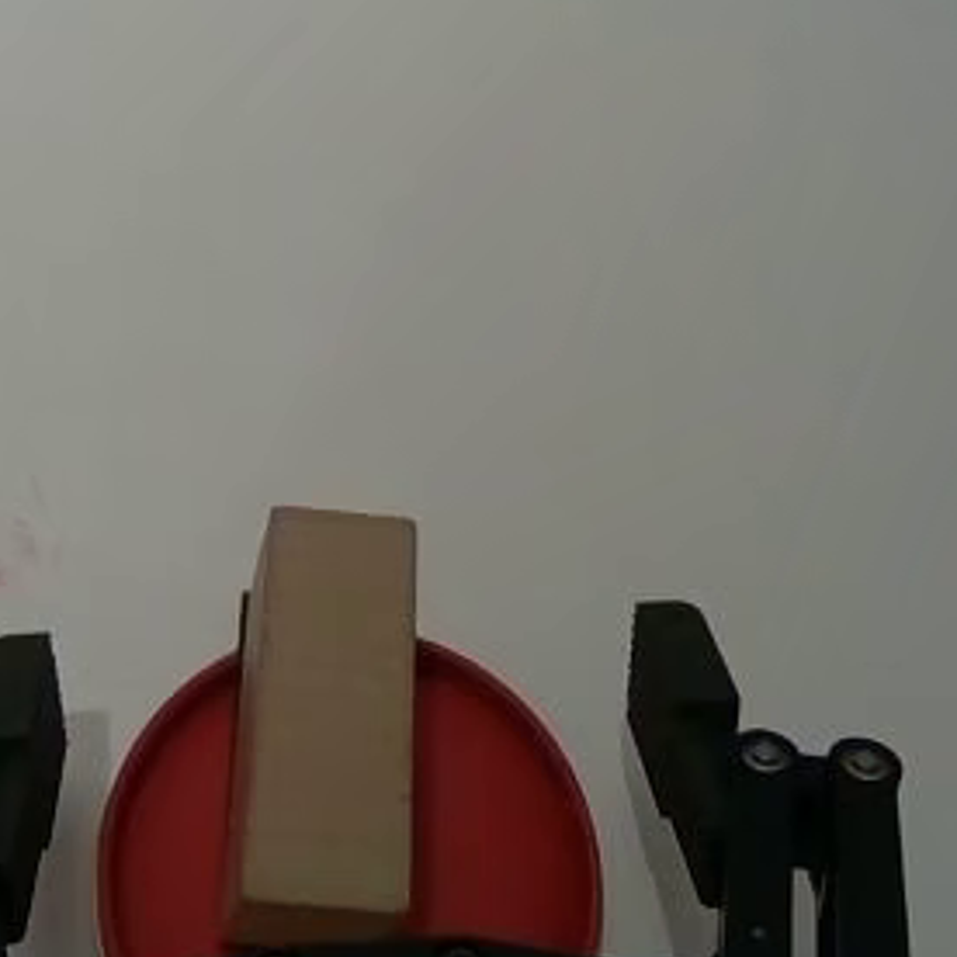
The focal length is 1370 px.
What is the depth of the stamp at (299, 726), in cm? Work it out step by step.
Real size ≈ 2.2 cm
Endpoints: (236, 725), (413, 730)
Size in pixels = √((413 − 236)² + (730 − 725)²) = 177 px
Distance from the camera = focal length × real size / size in pixels = 1370 × 2.2 / 177 = 17.0 cm
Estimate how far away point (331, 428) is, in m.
0.243
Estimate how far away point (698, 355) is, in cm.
25.8
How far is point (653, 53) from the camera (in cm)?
30.2
